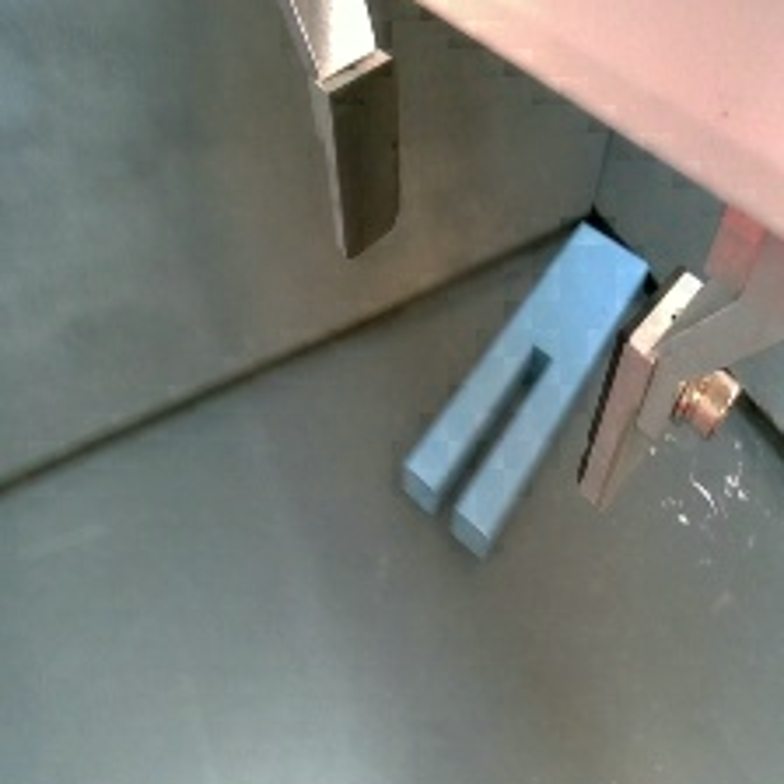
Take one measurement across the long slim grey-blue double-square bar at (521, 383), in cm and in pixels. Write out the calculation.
Real size ~ 4.3 cm
Opposite edges: (480, 358), (570, 412)
Size in pixels = sqrt((570 - 480)**2 + (412 - 358)**2) = 105 px
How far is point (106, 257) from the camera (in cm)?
21.7
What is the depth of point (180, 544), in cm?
21.4
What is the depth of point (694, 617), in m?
0.211
